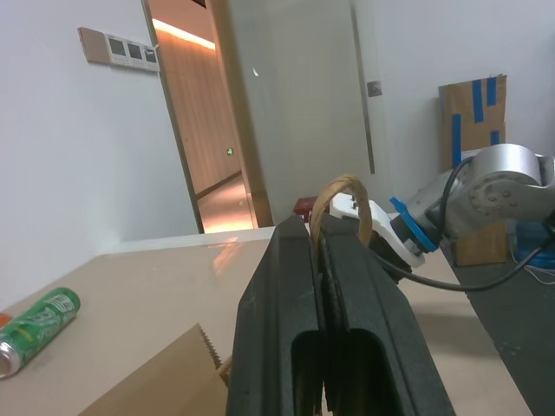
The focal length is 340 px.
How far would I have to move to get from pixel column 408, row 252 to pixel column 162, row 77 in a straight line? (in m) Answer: 1.141m
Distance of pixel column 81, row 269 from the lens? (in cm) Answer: 80.0cm
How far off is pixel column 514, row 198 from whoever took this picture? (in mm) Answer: 287mm
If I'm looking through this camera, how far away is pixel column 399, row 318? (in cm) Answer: 6.1cm
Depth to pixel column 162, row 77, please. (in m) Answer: 1.203m
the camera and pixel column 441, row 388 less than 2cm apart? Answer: nope
